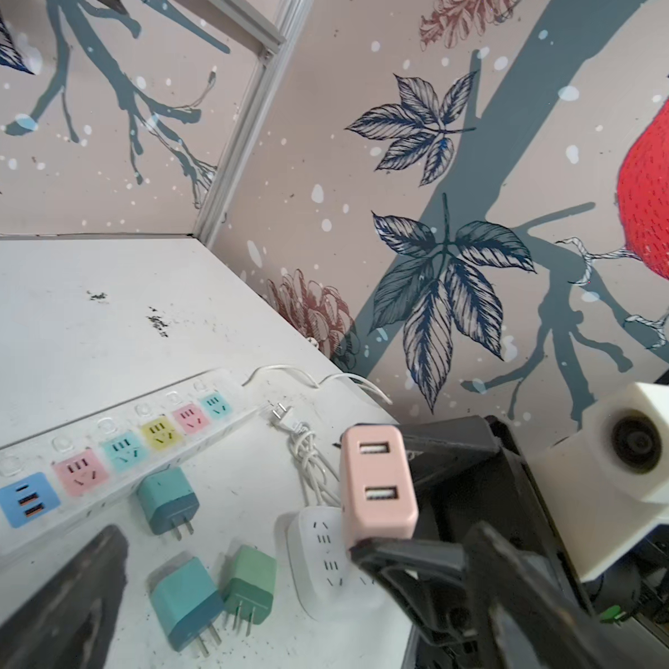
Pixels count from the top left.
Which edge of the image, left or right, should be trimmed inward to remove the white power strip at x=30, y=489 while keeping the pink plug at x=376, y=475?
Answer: left
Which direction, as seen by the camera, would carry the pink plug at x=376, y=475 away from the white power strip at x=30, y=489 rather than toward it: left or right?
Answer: right
